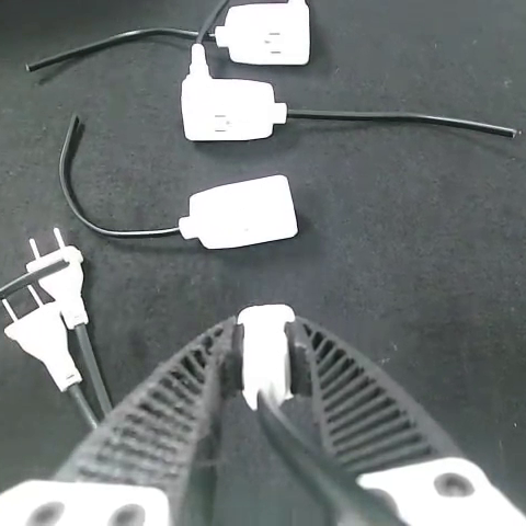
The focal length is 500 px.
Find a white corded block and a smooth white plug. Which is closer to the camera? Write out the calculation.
White corded block: at (264, 350), depth ≈ 12.2 cm
Smooth white plug: at (250, 213), depth ≈ 23.1 cm
Compare the depths: 12.2 < 23.1
Closer: white corded block
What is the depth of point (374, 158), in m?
0.265
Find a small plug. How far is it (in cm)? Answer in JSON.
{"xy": [37, 333], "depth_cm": 22.4}
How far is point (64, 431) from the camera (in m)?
0.217
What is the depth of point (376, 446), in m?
0.086
